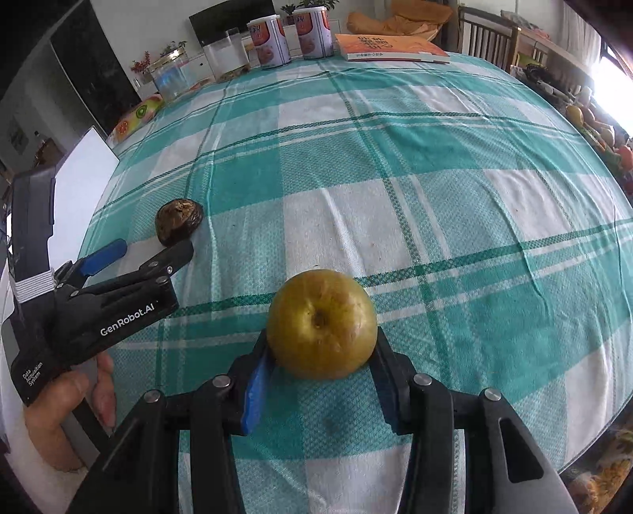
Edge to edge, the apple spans 0.04 m.
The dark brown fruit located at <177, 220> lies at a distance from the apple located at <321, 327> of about 0.14 m.
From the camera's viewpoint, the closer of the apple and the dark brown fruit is the apple.
